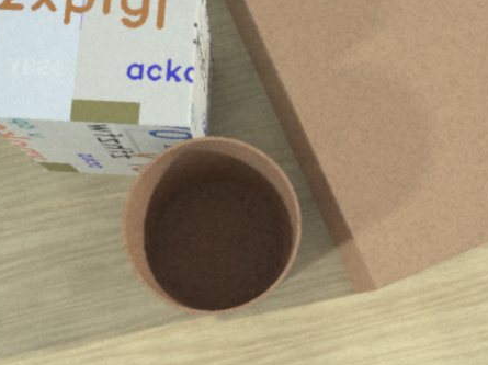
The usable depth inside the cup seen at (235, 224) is 68 millimeters.
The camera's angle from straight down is 11 deg.
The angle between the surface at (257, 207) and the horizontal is 0 deg.
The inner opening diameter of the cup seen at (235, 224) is 59 millimeters.
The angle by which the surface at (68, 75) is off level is 0 deg.
